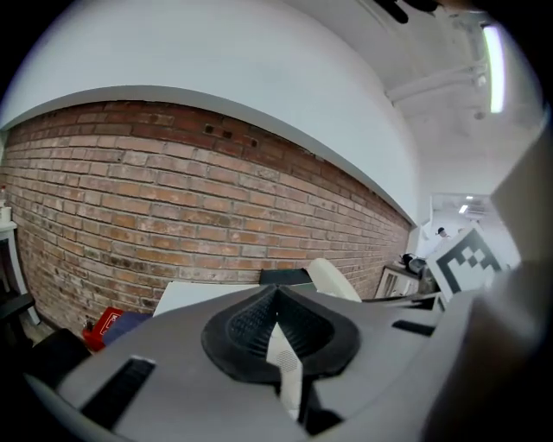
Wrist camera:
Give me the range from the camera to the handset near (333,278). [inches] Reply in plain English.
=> Seen from the camera, the handset near (333,278) lies at a depth of 6.6in.
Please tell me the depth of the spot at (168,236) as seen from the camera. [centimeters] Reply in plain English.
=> Seen from the camera, the spot at (168,236) lies at a depth of 41.3cm.
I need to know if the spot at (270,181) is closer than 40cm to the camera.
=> No.
